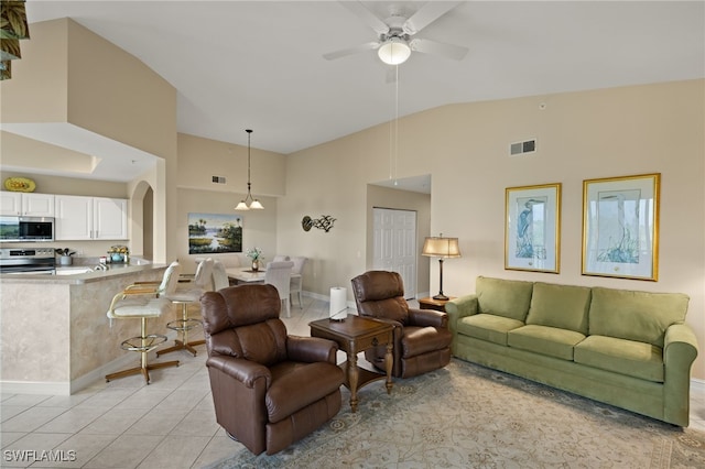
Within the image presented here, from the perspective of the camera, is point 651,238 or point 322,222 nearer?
point 651,238

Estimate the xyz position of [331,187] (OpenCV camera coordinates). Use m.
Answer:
(-0.47, -1.03, 7.11)

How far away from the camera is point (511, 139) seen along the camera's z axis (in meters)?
4.38

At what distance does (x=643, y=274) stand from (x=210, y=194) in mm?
7661

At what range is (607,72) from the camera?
3.35 m

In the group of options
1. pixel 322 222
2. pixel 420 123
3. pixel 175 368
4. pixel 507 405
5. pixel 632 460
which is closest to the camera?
pixel 632 460

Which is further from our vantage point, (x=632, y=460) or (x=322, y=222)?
(x=322, y=222)

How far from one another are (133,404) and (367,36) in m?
4.10

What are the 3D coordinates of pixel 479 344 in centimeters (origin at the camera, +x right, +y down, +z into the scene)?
(148, 127, 375)

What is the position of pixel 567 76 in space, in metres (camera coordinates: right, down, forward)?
(2.37, -1.74, 3.57)

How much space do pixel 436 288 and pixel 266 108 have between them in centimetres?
399

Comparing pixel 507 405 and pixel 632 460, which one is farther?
pixel 507 405

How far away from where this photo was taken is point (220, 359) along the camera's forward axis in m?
2.36

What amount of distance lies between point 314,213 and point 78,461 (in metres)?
5.83

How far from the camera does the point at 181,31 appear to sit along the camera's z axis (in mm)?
3203

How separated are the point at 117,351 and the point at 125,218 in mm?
3657

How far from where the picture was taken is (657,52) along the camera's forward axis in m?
2.93

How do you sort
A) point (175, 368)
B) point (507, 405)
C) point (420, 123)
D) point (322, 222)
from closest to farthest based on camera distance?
point (507, 405), point (175, 368), point (420, 123), point (322, 222)

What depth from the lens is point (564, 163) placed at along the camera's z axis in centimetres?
393

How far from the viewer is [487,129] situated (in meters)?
4.60

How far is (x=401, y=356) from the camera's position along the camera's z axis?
338 centimetres

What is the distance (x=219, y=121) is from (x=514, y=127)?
16.1 feet

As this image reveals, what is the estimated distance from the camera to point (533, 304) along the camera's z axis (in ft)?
12.7
